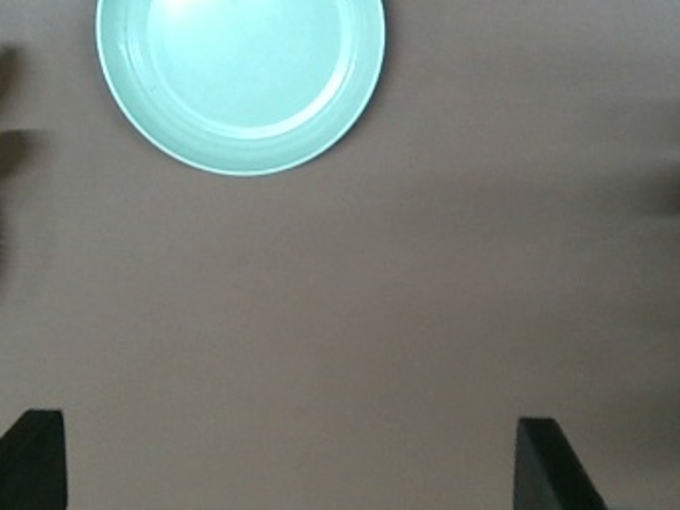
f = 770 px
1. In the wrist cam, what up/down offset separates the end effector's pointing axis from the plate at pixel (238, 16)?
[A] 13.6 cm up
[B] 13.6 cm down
[A] 13.6 cm up
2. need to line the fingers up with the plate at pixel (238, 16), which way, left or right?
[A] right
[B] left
[B] left
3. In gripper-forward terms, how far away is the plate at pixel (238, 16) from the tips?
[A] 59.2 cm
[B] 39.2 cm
[B] 39.2 cm
